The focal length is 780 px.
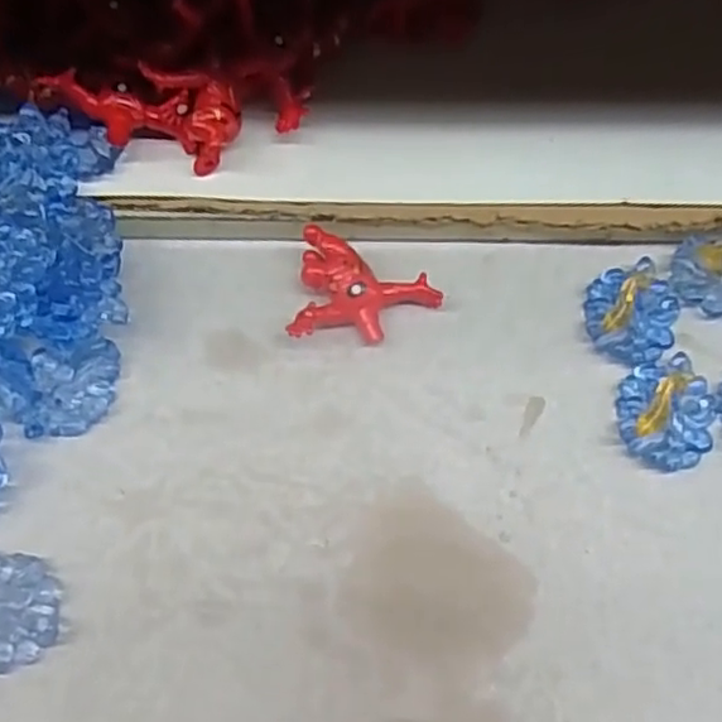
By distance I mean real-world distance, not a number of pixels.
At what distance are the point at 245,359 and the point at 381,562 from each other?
79mm

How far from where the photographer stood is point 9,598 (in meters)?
0.22

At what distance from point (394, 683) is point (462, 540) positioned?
0.04 m

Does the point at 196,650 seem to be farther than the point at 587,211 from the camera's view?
No

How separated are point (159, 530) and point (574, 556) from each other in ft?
0.40

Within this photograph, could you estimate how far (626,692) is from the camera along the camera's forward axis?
215 millimetres

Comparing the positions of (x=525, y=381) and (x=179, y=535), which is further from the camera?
(x=525, y=381)

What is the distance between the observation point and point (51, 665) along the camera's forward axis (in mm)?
214

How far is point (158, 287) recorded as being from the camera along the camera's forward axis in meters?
0.27

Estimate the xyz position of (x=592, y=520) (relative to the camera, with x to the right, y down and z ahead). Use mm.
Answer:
(70, 48, 234)

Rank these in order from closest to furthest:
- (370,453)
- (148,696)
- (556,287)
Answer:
1. (148,696)
2. (370,453)
3. (556,287)

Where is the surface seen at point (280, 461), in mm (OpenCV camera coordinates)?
(-25, 31, 240)

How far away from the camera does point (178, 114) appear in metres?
0.25

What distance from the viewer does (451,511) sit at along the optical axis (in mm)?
234

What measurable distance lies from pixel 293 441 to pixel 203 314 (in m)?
0.06

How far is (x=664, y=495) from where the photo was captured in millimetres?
239

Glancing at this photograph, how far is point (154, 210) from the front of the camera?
26.0 cm

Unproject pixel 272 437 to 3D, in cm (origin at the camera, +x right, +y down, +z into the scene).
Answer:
(-2.8, 2.4, 24.4)

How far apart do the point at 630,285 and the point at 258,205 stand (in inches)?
4.92

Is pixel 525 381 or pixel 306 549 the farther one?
pixel 525 381

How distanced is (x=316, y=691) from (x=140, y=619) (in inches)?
2.10

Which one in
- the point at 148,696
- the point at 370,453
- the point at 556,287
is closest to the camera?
the point at 148,696

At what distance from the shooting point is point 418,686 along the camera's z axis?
21.5 cm
